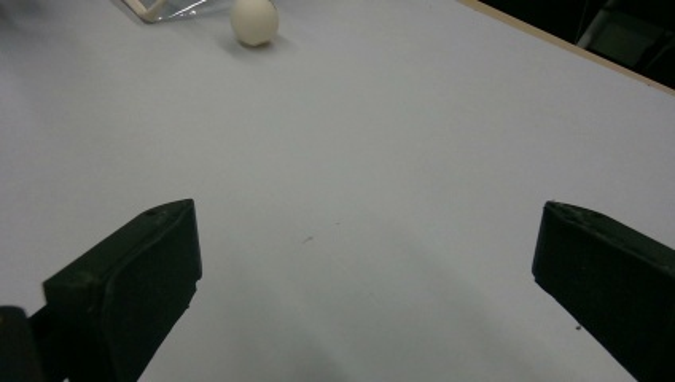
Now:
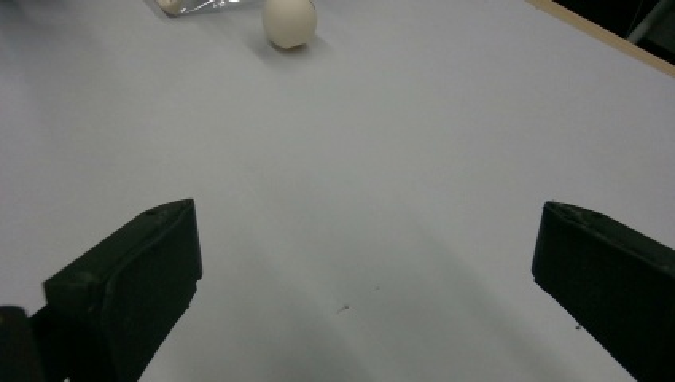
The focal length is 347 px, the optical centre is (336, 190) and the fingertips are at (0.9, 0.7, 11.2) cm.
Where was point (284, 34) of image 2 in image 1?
[250, 32]
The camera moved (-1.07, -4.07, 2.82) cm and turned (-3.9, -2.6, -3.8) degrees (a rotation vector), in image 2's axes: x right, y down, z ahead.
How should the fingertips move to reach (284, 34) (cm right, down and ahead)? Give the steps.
Same point in image 1: (250, 32)
Lens distortion: small
Corrected for the turn = (250, 32) rotated by (3.9, 2.6, 3.8) degrees = (276, -1)
Shift in y = -1 - 34 = -35 px
Pixels from centre = -1 - 190 = -191 px
Depth = (focal length · move down - pixels from centre · move ahead) / shift = (347 · (-4.07) - (-191) · 2.82) / (-35) = (-1412.29 - (-538.62)) / (-35) = -873.67 / (-35) = 25.0 cm
Right of the camera = (x - centre x) · depth / focal length = (284 - 336) · 25.0 / 347 = -3.7 cm
Down from the camera = (y - centre y) · depth / focal length = (34 - 190) · 25.0 / 347 = -11.2 cm
Offset = (right, down, depth) - fingertips = (-3.7, -11.2, 25.0) - (0.9, 0.7, 11.2) = (-4.6, -11.9, 13.8) cm
If I closed now, would that point be between the fingertips? no
